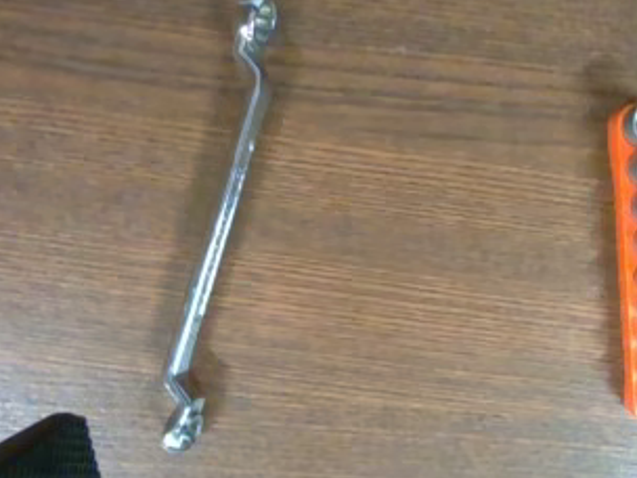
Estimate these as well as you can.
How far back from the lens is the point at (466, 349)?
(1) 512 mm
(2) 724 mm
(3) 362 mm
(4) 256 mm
(4)
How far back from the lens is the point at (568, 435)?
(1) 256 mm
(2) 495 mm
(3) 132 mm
(1)
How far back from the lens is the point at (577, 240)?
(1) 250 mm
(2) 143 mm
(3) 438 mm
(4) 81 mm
(1)
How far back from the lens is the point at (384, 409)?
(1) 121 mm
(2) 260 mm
(2)
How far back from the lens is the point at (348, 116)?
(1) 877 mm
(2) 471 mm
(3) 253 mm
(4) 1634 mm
(3)
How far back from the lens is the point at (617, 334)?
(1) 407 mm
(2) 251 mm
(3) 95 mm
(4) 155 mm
(2)
